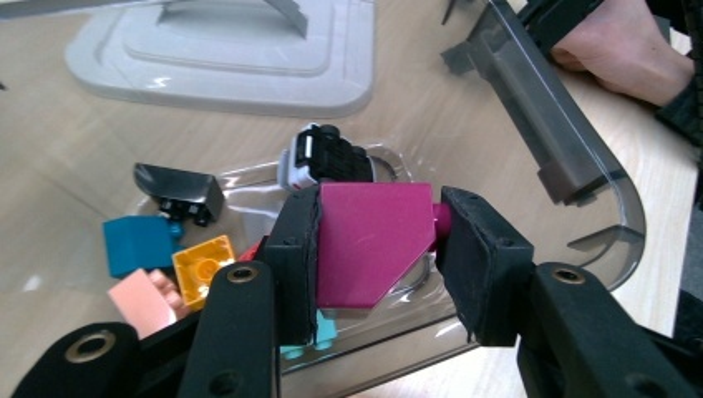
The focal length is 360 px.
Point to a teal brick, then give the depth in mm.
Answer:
[138,244], 199 mm

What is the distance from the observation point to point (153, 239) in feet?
0.68

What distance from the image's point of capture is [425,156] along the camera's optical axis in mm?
282

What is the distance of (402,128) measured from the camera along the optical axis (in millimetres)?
291

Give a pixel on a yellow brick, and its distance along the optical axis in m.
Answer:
(204, 264), 0.205 m

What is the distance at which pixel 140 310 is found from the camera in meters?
0.18

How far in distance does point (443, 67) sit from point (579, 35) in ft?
0.35

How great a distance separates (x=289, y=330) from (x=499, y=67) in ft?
0.51

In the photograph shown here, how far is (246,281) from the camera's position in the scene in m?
0.07

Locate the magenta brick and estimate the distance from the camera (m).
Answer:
[373, 244], 0.097 m

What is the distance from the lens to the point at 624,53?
0.28 m

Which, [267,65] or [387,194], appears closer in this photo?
[387,194]

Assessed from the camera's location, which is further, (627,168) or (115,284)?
(627,168)

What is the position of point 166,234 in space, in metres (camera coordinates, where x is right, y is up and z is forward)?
(-0.110, -0.021, 0.214)

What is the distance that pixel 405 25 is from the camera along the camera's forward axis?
13.49 inches

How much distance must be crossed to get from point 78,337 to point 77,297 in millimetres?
201

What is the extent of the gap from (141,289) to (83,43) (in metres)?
0.22

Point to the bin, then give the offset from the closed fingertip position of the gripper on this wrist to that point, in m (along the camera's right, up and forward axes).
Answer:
[582,158], offset (0.081, 0.023, 0.026)

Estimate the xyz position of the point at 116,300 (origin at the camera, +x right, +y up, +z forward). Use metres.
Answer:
(-0.120, -0.052, 0.183)

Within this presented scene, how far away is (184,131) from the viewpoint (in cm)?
27.0

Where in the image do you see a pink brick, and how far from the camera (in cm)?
(141, 299), 18.4 cm

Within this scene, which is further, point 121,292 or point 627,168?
point 627,168
